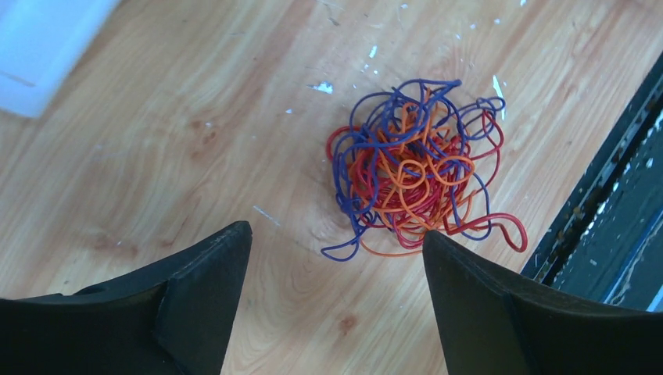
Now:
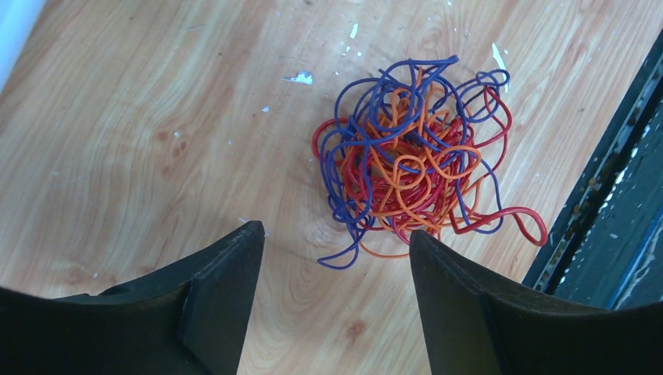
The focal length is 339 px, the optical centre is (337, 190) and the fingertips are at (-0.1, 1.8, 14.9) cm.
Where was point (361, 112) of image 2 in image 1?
[373, 122]
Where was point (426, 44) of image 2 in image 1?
[435, 70]
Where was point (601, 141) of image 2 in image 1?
[586, 173]
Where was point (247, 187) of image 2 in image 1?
[264, 178]
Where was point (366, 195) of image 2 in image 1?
[372, 193]
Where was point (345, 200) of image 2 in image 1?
[351, 198]
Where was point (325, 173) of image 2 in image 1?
[336, 172]
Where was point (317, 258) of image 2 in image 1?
[320, 249]
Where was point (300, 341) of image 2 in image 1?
[295, 328]
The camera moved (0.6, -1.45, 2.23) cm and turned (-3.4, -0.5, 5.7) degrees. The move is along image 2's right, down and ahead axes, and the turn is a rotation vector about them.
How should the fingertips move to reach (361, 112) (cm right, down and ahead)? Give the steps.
Same point in image 1: (373, 122)
Lens distortion: small, but the point shifts too little to triangulate reliably
Estimated depth ≈ 19.2 cm
Right of the camera = (x - centre x) · depth / focal length = (361 - 337) · 19.2 / 339 = 1.4 cm
Down from the camera = (y - centre y) · depth / focal length = (112 - 190) · 19.2 / 339 = -4.4 cm
Offset = (right, down, depth) - fingertips = (1.4, -4.4, 19.2) - (-0.1, 1.8, 14.9) = (1.5, -6.2, 4.3) cm
Would the fingertips close on that exact spot? no
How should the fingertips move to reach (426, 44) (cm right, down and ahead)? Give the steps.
Same point in image 1: (435, 70)
Lens distortion: small
Without the rotation = (435, 70) rotated by (3.4, 0.5, -5.7) degrees = (427, 37)
Parallax in y = 37 - 44 = -7 px, too small to triangulate
Estimated depth ≈ 21.4 cm
Right of the camera = (x - centre x) · depth / focal length = (426 - 337) · 21.4 / 339 = 5.6 cm
Down from the camera = (y - centre y) · depth / focal length = (44 - 190) · 21.4 / 339 = -9.2 cm
Offset = (right, down, depth) - fingertips = (5.6, -9.2, 21.4) - (-0.1, 1.8, 14.9) = (5.7, -11.0, 6.5) cm
Would the fingertips close on that exact spot? no
